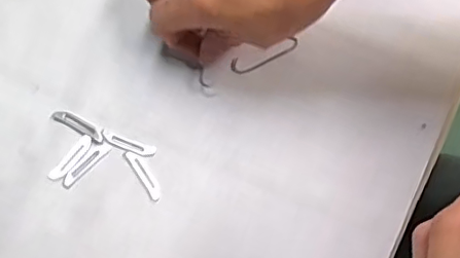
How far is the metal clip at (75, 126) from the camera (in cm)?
35.2
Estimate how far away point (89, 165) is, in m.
0.344
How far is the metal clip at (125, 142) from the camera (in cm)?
35.0
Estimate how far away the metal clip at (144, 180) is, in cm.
34.5
